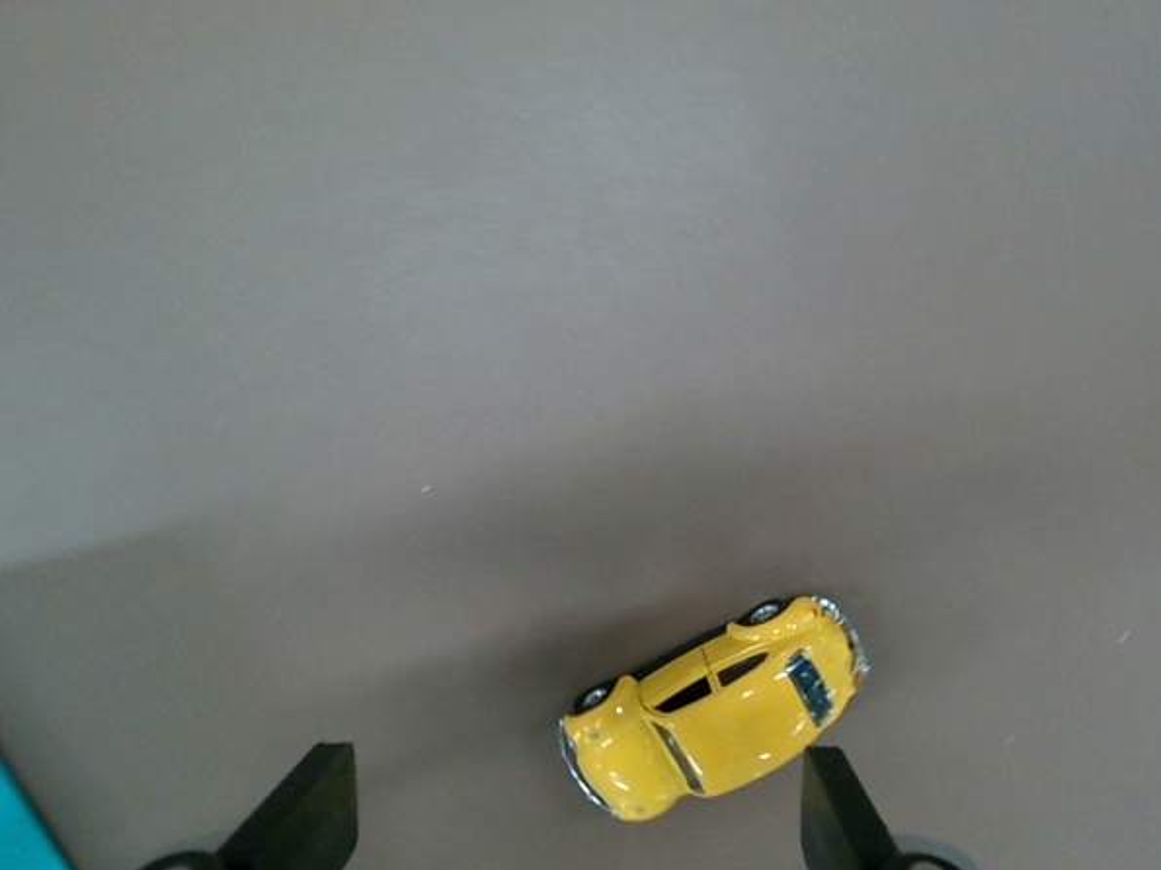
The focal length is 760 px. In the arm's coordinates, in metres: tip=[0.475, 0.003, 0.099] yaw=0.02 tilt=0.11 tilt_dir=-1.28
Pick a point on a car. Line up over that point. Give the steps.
Car: pixel (713, 705)
Spot straight below the gripper: (592, 593)
Offset right in the image: about 0.039 m
Offset up in the image: about -0.029 m
Image right, in the arm's axes = (cos(yaw), sin(yaw)) = (cos(0.02), sin(0.02)) = (1.000, 0.020)
Image up, in the arm's axes = (-sin(yaw), cos(yaw)) = (-0.020, 1.000)
Move = offset right * image right + offset up * image up = 0.039 * (1.000, 0.020) + (-0.029) * (-0.020, 1.000) = (0.040, -0.028) m
New position = tip + move = (0.475, 0.003) + (0.040, -0.028) = (0.515, -0.025) m
Distance to move = sqrt(0.040^2 + (-0.028)^2) = 0.049 m
Lined up already (within 0.02 m)? 0.049 >= 0.02, so no
